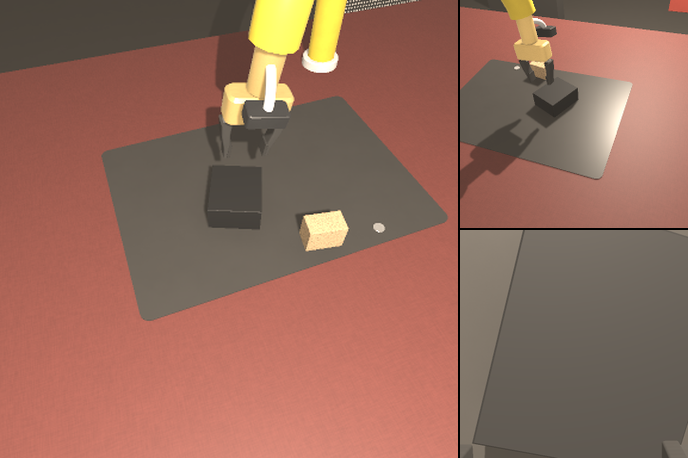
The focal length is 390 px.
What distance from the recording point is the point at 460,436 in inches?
8.59

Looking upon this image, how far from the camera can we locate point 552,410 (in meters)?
0.168

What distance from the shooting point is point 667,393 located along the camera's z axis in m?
0.172

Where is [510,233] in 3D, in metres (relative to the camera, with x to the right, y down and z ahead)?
(-0.032, -0.057, 0.201)

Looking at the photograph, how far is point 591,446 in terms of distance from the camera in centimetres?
17.3

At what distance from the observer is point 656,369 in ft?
0.555

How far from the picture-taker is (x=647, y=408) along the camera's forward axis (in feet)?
0.565

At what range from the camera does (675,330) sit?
6.57 inches

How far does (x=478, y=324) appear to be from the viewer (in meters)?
0.208

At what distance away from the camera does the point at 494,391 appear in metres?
0.164
